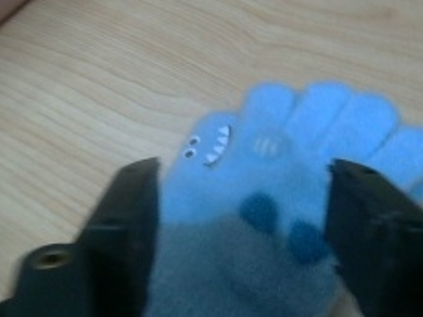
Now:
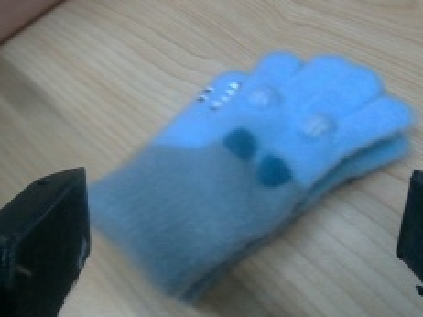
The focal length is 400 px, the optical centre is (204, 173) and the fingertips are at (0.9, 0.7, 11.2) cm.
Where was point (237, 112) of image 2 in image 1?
[241, 168]
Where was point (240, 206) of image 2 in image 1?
[284, 298]
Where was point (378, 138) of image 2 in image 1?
[419, 178]
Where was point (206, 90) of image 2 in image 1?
[191, 141]
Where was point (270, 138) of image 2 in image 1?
[292, 197]
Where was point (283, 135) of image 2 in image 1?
[307, 191]
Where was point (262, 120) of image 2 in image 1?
[276, 174]
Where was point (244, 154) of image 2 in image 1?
[268, 226]
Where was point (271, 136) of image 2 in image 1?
[293, 194]
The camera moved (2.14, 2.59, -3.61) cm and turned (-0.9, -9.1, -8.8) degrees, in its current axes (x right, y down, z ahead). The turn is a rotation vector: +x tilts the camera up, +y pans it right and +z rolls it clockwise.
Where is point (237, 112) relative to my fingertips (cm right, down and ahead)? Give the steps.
Match in image 1: (241, 168)
Lens distortion: small
With the camera's turn undone = (241, 168) rotated by (0.9, 9.1, 8.8) degrees = (307, 172)
Parallax in x = 307 - 237 = 70 px
Pixels from centre = 307 - 204 = 103 px
Depth = (focal length · move right - pixels from centre · move ahead) / parallax = (400 · 2.14 - 103 · (-3.61)) / 70 = (856 - (-371.83)) / 70 = 1227.83 / 70 = 17.5 cm
Right of the camera = (x - centre x) · depth / focal length = (237 - 204) · 17.5 / 400 = 1.4 cm
Down from the camera = (y - centre y) · depth / focal length = (112 - 173) · 17.5 / 400 = -2.7 cm
From the fingertips = (right, down, depth) - fingertips = (1.4, -2.7, 17.5) - (0.9, 0.7, 11.2) = (0.5, -3.4, 6.3) cm
Is that point where the fingertips would close? no
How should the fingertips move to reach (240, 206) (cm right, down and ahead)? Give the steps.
Match in image 1: (284, 298)
Lens distortion: small
With the camera's turn undone = (284, 298) rotated by (0.9, 9.1, 8.8) degrees = (331, 312)
Parallax in y = 312 - 206 = 106 px
Pixels from centre = 312 - 173 = 139 px
Depth = (focal length · move down - pixels from centre · move ahead) / parallax = (400 · 2.59 - 139 · (-3.61)) / 106 = (1036 - (-501.79)) / 106 = 1537.79 / 106 = 14.5 cm
Right of the camera = (x - centre x) · depth / focal length = (240 - 204) · 14.5 / 400 = 1.3 cm
Down from the camera = (y - centre y) · depth / focal length = (206 - 173) · 14.5 / 400 = 1.2 cm
From the fingertips = (right, down, depth) - fingertips = (1.3, 1.2, 14.5) - (0.9, 0.7, 11.2) = (0.4, 0.5, 3.3) cm
Is that point where the fingertips would close? no
